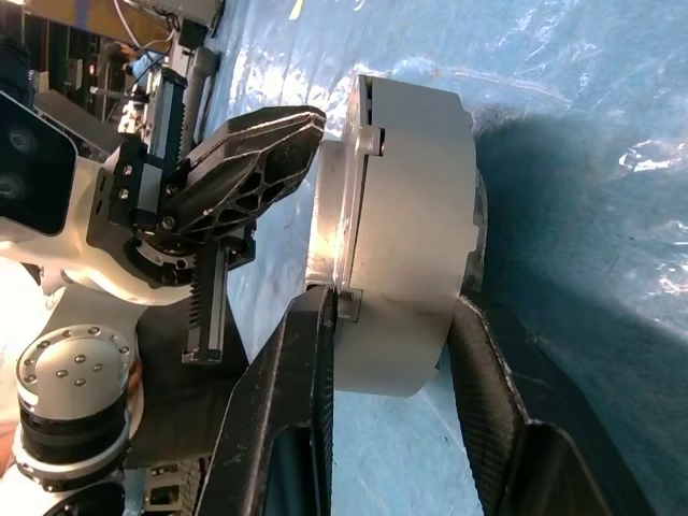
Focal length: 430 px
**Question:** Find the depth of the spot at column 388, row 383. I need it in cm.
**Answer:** 10.0

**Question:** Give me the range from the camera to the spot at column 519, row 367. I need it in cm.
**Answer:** 6.6

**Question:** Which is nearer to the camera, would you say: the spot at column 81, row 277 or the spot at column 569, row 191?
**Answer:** spot at column 569, row 191

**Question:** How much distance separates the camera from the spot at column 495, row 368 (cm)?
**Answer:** 6.7

